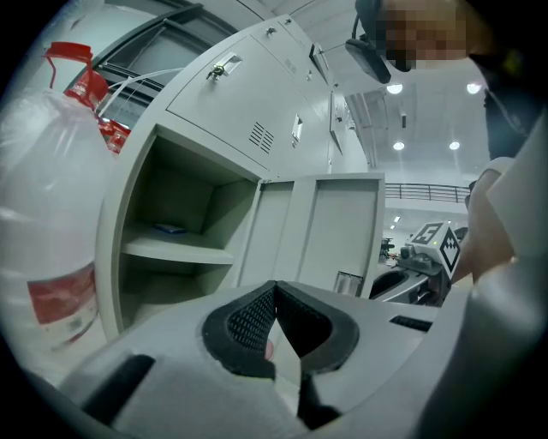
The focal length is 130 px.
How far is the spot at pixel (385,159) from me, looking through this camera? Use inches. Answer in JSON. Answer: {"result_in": 195.4}
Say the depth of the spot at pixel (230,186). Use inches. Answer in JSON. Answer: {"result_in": 18.6}
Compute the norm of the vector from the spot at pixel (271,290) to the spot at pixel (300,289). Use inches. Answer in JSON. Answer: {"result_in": 0.9}
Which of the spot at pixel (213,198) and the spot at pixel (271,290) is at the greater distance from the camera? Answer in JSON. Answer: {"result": "spot at pixel (213,198)"}
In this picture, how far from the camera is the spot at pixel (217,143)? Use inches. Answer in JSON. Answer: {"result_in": 8.8}
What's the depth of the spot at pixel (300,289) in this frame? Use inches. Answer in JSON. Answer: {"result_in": 3.4}
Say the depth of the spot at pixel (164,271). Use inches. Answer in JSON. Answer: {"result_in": 17.8}
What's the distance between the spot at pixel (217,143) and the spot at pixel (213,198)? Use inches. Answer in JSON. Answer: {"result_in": 15.1}
